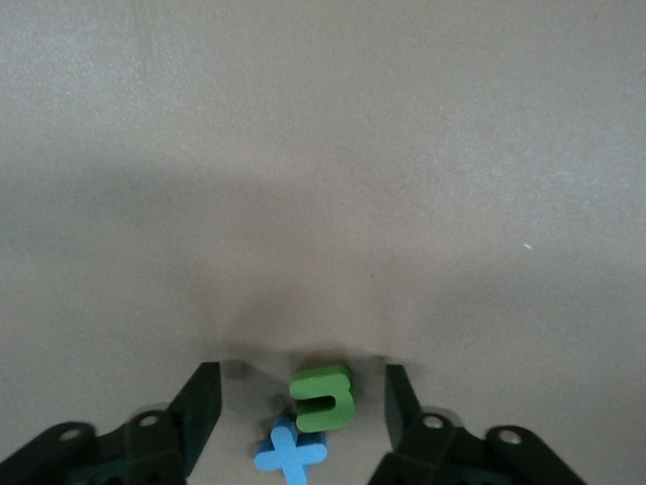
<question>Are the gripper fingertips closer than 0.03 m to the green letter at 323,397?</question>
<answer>yes</answer>
